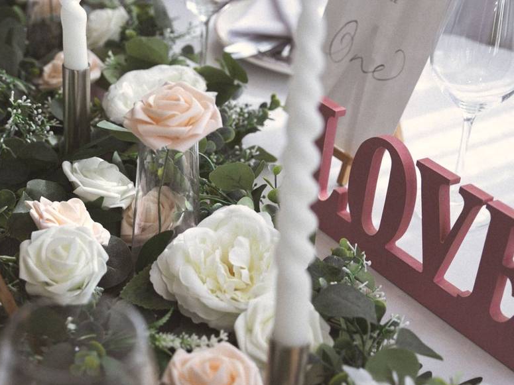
Relative to the white rose at pixel (218, 266), how far back does the gold candlestick holder at pixel (75, 109) sit? Report lengths in meters. Just the number.
Answer:
0.183
what is the distance from camera to the spot at (39, 170) minus the distance to the blush pink rose at pixel (174, 116)
Report lengths in meters. Just the number.
Answer:
0.169
Depth estimate for the glass cylinder vase, please. Report lengths in meters. Just the number.
Answer:
0.997
I want the depth gap: how far behind the spot at (105, 356) is the spot at (53, 268)? Report lengths in meters. Just the number.
Answer:
0.134
Estimate depth: the letter v. Report lengths in meters. Just the number.
Answer:
1.012
what is distance of the spot at (361, 203) to the camera
Report lengths in meters. Just the number.
Answer:
1.086
Tell me the distance between the blush pink rose at pixel (174, 116) and the letter v at pixel (440, 220). Report lengths in meters. Just the number.
Answer:
0.268
